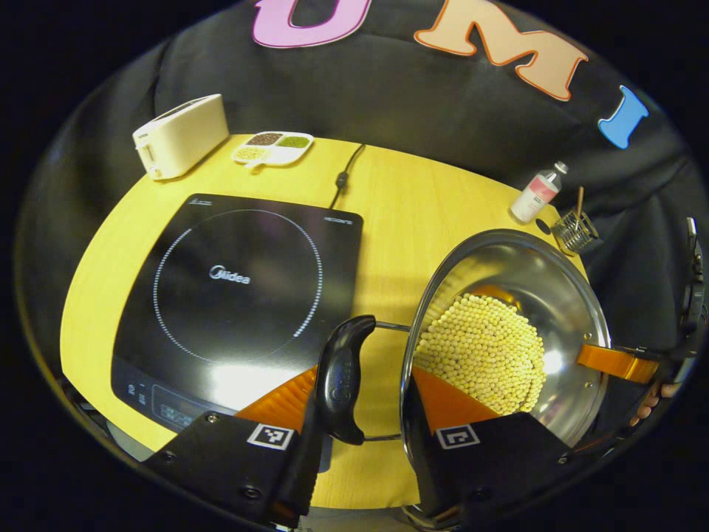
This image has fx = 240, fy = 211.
(1) Compute the norm of the vector from the surface at (263, 104) to the pot at (543, 296). (in millimeters) Digits only. Not visible? Then just say 'null'.
Solution: 657
(2) Locate the cooktop with one point. Not visible? Then just say 'null'.
Solution: (241, 289)
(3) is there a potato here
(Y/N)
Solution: N
(4) Is the surface at (385, 372) in excess of 110 millimeters from the lens? (Y/N)
Solution: Y
